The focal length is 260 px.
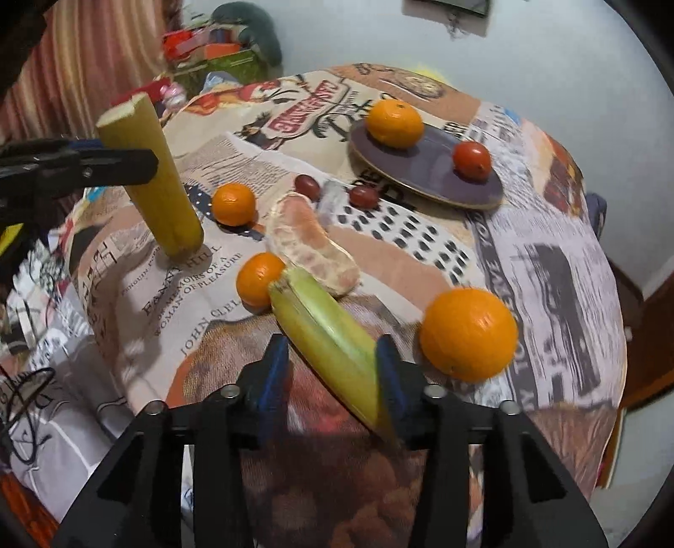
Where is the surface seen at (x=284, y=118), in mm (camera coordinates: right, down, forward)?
(-61, -219, 305)

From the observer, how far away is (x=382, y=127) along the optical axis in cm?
24.6

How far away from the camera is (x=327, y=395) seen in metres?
0.132

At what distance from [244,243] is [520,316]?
9.15 inches

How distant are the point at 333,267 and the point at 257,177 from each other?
138 millimetres

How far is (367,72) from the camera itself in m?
0.445

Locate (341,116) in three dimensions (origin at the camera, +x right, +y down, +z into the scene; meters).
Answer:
(0.018, -0.234, 0.322)

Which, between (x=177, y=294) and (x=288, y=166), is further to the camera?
(x=288, y=166)

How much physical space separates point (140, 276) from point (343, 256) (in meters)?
0.154

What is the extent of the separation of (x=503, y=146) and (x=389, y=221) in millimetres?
345

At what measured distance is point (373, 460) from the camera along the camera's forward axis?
110 millimetres

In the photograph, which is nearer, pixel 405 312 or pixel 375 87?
pixel 405 312

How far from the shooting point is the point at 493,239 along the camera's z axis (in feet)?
0.714

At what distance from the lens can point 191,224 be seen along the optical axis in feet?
0.491

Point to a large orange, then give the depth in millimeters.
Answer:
(468, 333), 120 millimeters

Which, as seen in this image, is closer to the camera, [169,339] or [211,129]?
[169,339]

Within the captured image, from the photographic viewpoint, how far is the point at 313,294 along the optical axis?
133mm

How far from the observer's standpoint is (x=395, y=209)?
0.730ft
